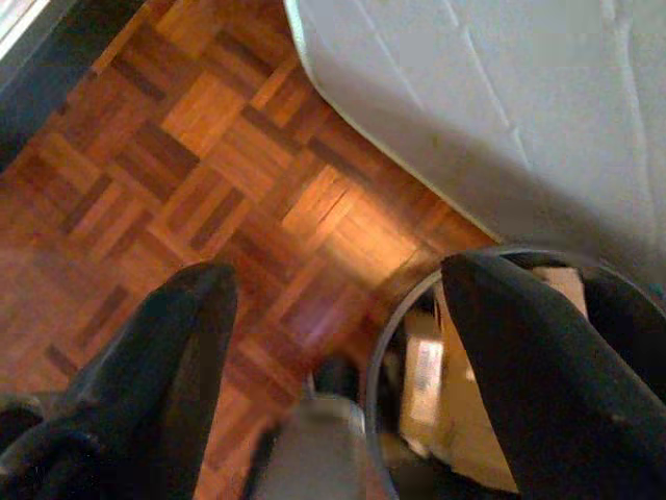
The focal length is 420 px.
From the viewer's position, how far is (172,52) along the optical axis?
0.712m

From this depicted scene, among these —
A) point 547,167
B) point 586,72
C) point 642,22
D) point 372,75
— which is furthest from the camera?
point 372,75

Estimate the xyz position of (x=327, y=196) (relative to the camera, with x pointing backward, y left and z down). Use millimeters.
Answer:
(-667, 10, -76)

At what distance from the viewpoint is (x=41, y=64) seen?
2.232 ft

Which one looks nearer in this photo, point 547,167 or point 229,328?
point 229,328

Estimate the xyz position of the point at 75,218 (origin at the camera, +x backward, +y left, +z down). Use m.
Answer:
(-0.708, 0.435, -0.045)

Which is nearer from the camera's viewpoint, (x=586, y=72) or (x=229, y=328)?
(x=229, y=328)

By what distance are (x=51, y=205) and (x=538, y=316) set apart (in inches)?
32.60

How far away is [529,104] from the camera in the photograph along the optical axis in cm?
31.2

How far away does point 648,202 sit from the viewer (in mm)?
306

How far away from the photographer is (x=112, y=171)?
27.88 inches

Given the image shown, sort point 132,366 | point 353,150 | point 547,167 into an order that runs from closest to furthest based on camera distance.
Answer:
1. point 132,366
2. point 547,167
3. point 353,150

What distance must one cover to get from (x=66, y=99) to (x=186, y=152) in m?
0.244

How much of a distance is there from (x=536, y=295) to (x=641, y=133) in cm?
25.7

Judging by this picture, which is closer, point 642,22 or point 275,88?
point 642,22

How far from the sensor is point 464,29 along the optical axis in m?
0.300

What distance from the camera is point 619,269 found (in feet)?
1.300

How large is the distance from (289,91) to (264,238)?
0.242 m

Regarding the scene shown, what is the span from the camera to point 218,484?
0.647 meters

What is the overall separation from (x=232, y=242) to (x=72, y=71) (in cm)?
41.2

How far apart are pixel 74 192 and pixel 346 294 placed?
0.492m

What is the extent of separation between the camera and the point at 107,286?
691mm

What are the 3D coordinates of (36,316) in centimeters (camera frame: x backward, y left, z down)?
(-69.9, 49.3, 11.9)
